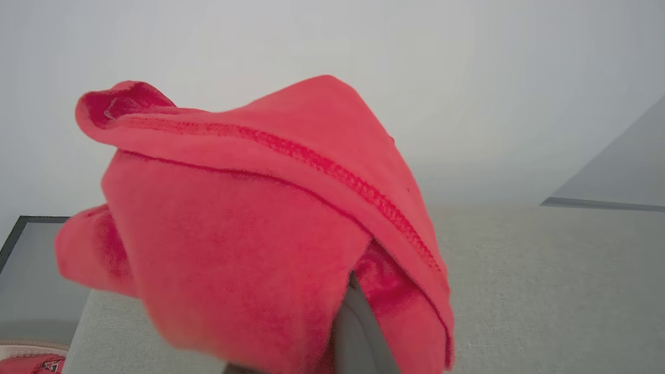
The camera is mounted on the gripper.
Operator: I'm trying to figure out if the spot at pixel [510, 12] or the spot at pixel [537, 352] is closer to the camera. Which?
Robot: The spot at pixel [537, 352]
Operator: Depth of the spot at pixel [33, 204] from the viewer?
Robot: 25.8 inches
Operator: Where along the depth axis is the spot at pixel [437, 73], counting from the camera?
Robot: 19.2 inches
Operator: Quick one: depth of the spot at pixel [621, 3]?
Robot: 16.8 inches
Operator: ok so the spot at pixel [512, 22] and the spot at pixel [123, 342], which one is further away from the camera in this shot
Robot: The spot at pixel [512, 22]
